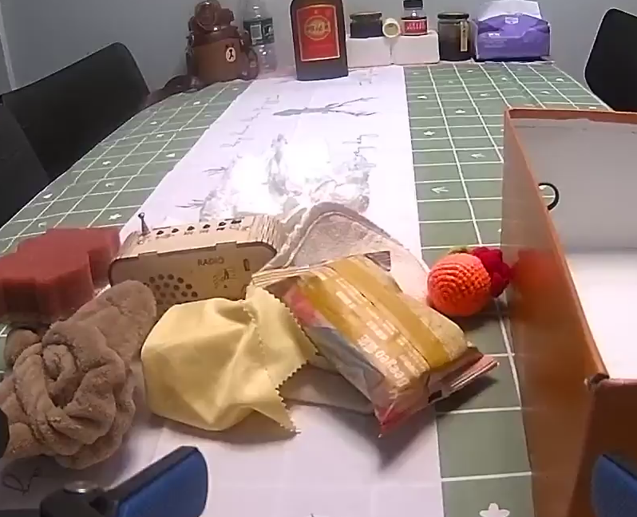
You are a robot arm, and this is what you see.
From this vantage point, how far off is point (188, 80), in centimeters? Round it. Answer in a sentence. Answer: The estimated depth of point (188, 80) from the camera is 116cm.
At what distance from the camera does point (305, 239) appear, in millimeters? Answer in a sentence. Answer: Point (305, 239) sits 385mm from the camera.
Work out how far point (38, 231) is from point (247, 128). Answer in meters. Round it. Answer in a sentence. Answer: From point (38, 231) to point (247, 128) it is 0.34m.
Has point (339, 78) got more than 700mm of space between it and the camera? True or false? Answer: true
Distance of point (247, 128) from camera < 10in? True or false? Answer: false
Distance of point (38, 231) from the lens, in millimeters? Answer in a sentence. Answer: From where the picture was taken, point (38, 231) is about 632mm away.
